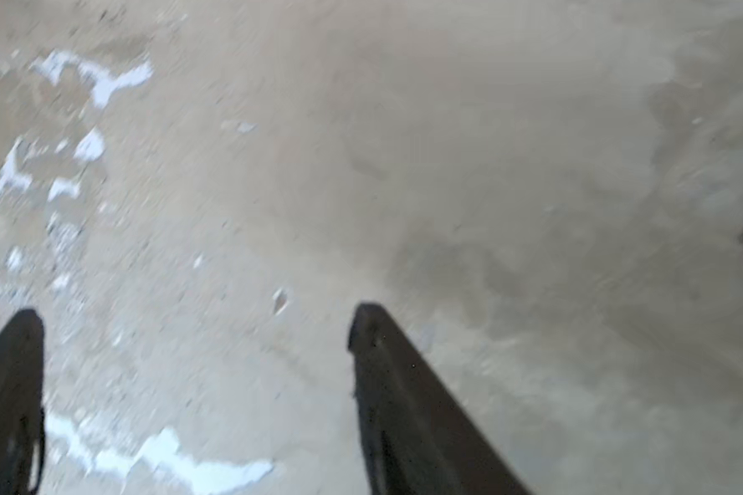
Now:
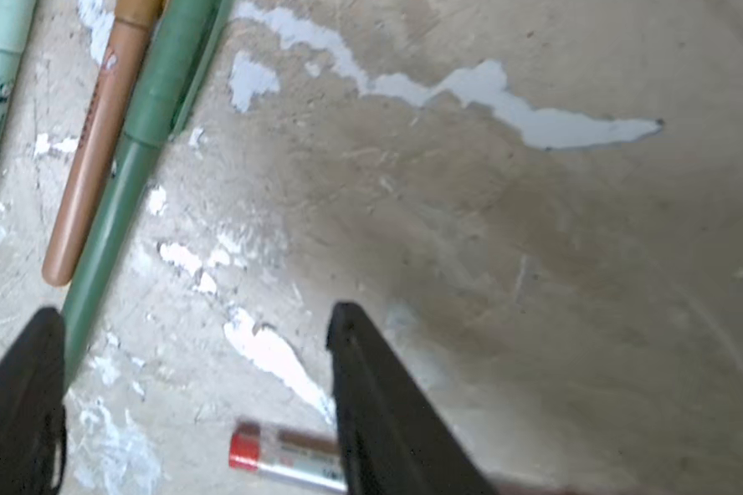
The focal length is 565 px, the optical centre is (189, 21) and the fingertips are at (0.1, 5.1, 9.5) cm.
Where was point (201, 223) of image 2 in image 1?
out of view
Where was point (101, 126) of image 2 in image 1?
out of view
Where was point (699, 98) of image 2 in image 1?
[293, 437]
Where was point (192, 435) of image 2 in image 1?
out of view
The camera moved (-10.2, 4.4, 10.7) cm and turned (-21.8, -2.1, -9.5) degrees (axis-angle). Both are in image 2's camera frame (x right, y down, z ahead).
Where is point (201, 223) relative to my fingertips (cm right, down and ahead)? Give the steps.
Same point in image 1: out of view, so can't triangulate
Depth by eye ~ 17.4 cm
Right of the camera ~ 0.4 cm
Down from the camera ~ 5.8 cm
From the fingertips = (right, down, depth) - fingertips = (0.4, 5.8, 17.4) - (0.1, 5.1, 9.5) = (0.3, 0.7, 7.9) cm
Would closing now pinch that exact spot? no
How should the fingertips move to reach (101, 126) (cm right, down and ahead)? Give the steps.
Same point in image 1: out of view, so can't triangulate
Depth by eye ~ 17.3 cm
Right of the camera ~ -2.7 cm
Down from the camera ~ 3.0 cm
From the fingertips = (right, down, depth) - fingertips = (-2.7, 3.0, 17.3) - (0.1, 5.1, 9.5) = (-2.8, -2.1, 7.8) cm
Would closing now pinch that exact spot? no
